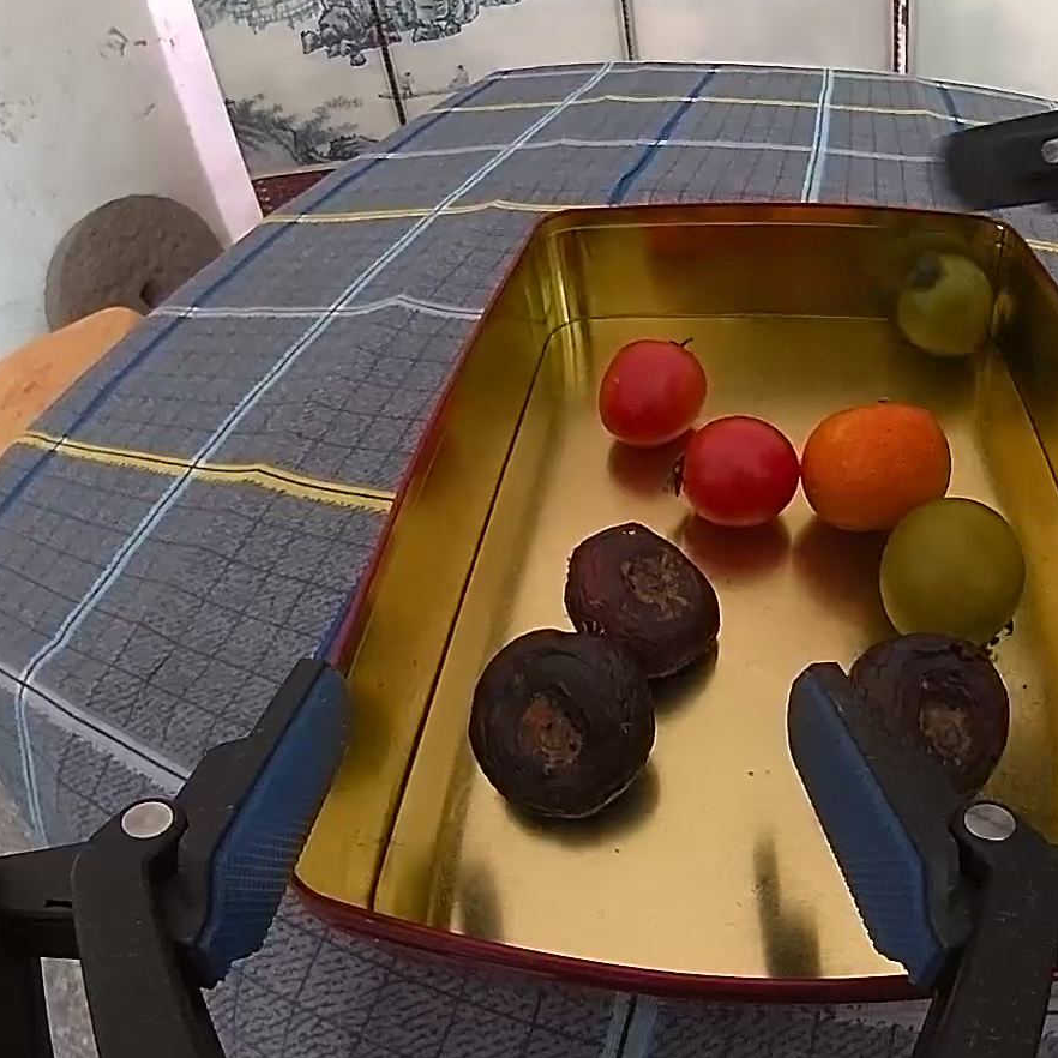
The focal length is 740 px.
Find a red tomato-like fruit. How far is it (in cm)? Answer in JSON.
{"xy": [651, 390], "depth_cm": 21.5}
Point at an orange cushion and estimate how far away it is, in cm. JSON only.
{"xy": [11, 395], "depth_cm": 69.6}
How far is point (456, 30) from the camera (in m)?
1.180
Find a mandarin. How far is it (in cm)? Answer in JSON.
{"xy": [877, 460], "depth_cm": 17.0}
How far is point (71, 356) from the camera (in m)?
0.731
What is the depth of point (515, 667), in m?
0.147
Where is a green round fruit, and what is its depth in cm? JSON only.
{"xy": [951, 563], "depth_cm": 14.7}
